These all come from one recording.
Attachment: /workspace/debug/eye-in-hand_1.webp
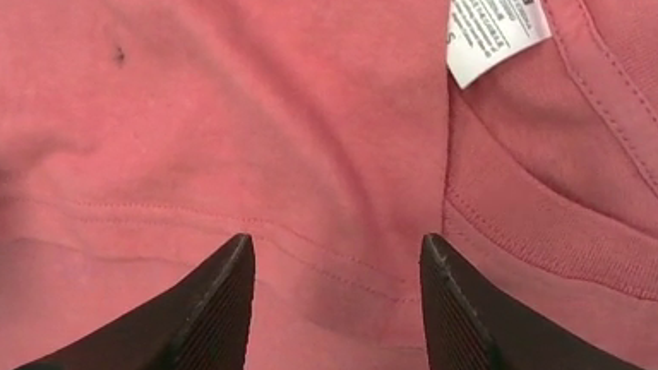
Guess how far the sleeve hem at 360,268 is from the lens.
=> 201 mm
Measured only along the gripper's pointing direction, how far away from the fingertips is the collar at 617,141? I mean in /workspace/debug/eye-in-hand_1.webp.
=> 35 mm
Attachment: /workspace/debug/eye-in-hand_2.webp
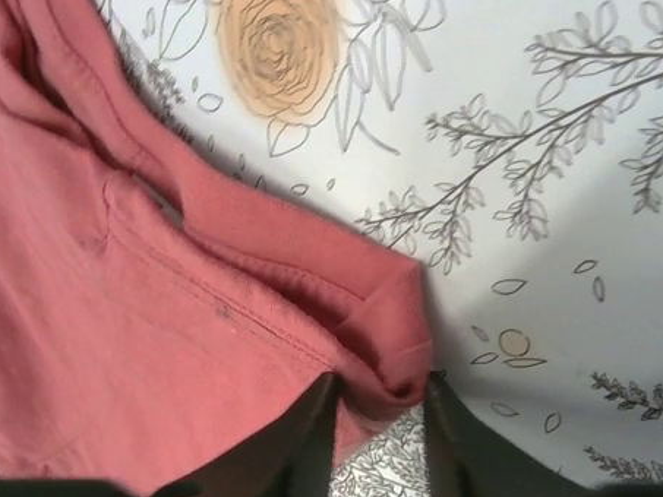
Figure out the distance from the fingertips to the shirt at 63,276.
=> 144 mm
